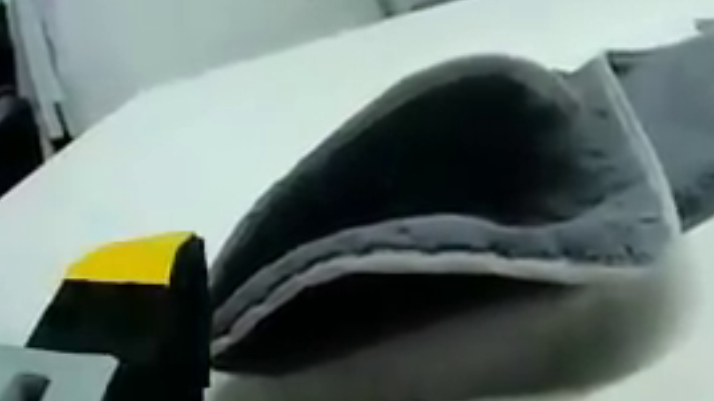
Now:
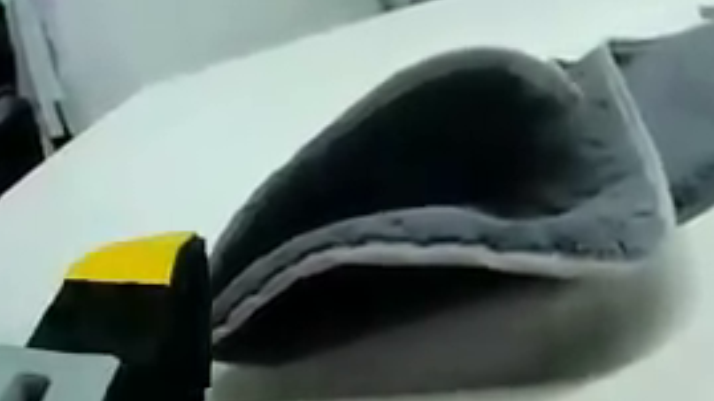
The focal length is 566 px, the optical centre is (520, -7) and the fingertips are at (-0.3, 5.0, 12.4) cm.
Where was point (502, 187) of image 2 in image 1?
[506, 196]
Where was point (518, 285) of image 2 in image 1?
[527, 291]
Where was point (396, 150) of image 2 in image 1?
[401, 158]
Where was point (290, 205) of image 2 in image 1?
[293, 214]
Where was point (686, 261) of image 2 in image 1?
[690, 267]
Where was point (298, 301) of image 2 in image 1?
[303, 310]
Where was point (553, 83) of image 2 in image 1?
[556, 92]
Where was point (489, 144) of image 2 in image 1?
[498, 150]
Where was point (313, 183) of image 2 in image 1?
[315, 192]
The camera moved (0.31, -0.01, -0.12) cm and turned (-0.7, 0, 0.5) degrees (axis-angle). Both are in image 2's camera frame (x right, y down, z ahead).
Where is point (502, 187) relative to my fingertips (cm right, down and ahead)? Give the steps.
Match in image 1: (506, 196)
Lens distortion: too large to triangulate
Estimated depth ~ 19.1 cm
Right of the camera ~ -0.6 cm
Down from the camera ~ 6.8 cm
Offset = (right, down, depth) - fingertips = (-0.6, 6.8, 19.1) - (-0.3, 5.0, 12.4) = (-0.3, 1.8, 6.7) cm
Between the fingers? no
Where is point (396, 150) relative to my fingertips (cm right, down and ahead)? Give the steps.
Match in image 1: (401, 158)
Lens distortion: small
With the camera's turn undone = (401, 158) rotated by (0.7, 0, -0.5) degrees = (403, 152)
Disparity in x = 403 - 396 = 7 px, too small to triangulate
Estimated depth ~ 17.3 cm
Right of the camera ~ -3.9 cm
Down from the camera ~ 5.0 cm
Offset = (right, down, depth) - fingertips = (-3.9, 5.0, 17.3) - (-0.3, 5.0, 12.4) = (-3.6, 0.0, 4.9) cm
Between the fingers? no
